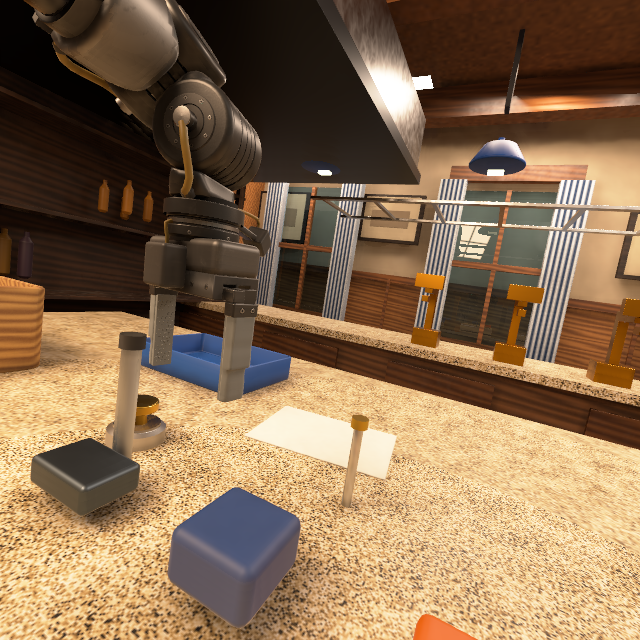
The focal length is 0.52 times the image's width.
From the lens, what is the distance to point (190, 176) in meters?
0.270

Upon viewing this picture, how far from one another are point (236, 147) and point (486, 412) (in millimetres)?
1174

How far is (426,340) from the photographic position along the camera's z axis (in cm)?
250.0

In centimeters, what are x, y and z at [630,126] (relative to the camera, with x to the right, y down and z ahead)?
(264.3, -164.7, 294.5)

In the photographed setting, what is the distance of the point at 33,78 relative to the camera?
2031mm

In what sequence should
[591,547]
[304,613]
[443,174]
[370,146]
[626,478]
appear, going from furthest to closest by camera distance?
[443,174] → [370,146] → [626,478] → [591,547] → [304,613]

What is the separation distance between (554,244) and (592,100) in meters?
1.067

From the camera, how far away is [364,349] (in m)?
2.613

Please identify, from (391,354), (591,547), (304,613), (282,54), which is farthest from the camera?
(391,354)

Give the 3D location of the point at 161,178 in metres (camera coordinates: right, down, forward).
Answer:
(-1.352, -1.207, 2.952)

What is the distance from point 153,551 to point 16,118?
2.713 metres

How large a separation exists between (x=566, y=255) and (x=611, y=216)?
21.79 inches

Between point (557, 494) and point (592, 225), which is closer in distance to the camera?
point (557, 494)

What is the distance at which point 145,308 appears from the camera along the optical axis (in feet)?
9.985

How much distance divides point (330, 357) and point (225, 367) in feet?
7.972

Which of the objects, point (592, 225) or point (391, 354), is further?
point (592, 225)

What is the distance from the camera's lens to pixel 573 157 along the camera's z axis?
10.247 ft

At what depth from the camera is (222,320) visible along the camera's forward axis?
10.472 feet

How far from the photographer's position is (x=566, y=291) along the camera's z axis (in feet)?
9.763

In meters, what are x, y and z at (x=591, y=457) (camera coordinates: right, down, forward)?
(0.715, 0.362, 0.911)

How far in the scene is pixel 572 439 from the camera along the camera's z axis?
40.47 inches

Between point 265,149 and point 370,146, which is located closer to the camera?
point 370,146

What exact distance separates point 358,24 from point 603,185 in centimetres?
278.1
